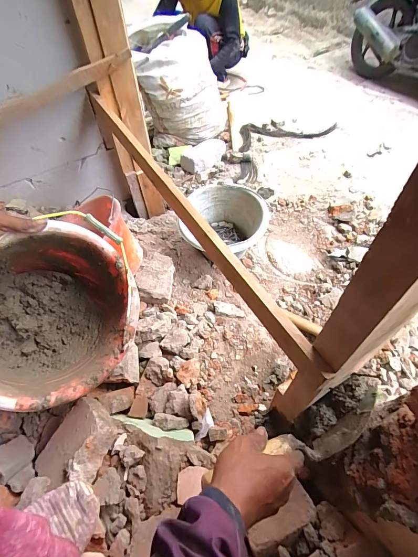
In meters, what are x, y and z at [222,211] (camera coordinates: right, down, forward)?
(0.047, -0.229, 1.029)

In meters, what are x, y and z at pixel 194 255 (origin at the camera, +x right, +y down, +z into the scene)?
(-0.050, -0.076, 1.007)

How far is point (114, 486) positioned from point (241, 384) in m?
0.368

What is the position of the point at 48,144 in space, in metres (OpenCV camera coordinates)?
(-0.482, -0.403, 0.910)

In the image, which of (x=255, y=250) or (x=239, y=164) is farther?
(x=239, y=164)

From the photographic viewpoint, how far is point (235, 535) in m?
0.266

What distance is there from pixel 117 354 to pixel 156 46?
1.281m

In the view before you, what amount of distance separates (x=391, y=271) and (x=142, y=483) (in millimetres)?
522

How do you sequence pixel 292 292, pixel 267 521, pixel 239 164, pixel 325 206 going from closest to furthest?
1. pixel 267 521
2. pixel 292 292
3. pixel 325 206
4. pixel 239 164

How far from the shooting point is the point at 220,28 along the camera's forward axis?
1997 mm

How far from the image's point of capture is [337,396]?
0.468 meters

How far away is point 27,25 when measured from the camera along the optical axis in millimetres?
713

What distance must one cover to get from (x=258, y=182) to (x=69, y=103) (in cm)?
76.8

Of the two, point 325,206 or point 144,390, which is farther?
point 325,206

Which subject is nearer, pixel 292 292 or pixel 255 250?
pixel 292 292

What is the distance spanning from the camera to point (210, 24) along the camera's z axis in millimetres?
2008

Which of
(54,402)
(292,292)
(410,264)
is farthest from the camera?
(292,292)

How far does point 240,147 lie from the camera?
1.503 m

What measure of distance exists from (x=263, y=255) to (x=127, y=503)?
0.777 meters

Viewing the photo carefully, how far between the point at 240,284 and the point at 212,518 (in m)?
0.286

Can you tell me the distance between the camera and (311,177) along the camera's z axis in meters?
1.336

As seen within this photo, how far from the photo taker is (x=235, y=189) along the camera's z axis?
0.956 m

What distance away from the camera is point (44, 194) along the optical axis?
997mm
